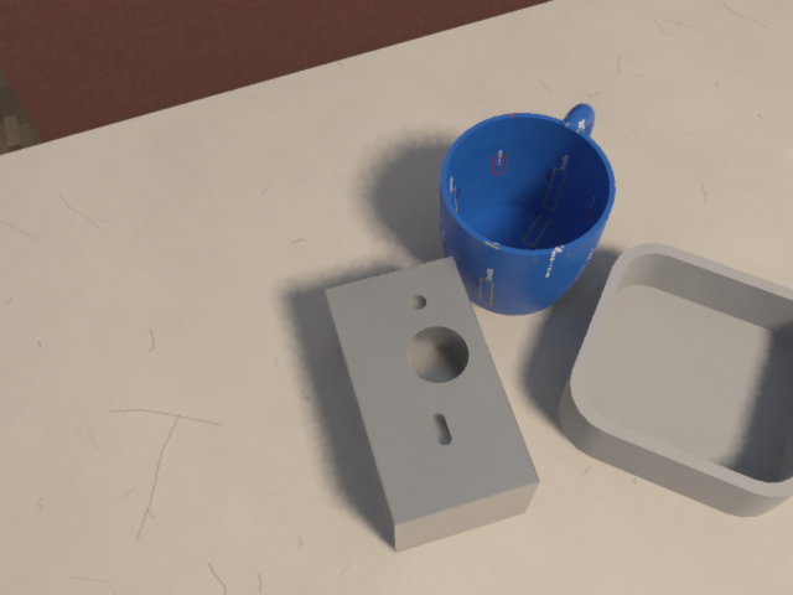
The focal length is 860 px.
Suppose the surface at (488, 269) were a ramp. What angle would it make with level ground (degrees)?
88°
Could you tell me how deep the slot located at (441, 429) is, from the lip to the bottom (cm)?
0.6 centimetres
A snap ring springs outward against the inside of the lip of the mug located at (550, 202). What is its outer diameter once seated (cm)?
6.6 centimetres
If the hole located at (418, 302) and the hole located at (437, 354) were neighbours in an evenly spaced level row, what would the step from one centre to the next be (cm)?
2.4 centimetres
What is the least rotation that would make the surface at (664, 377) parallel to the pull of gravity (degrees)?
90°
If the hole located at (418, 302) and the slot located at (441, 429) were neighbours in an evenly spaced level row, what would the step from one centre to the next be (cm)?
5.4 centimetres
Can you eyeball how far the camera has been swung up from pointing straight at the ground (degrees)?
28°
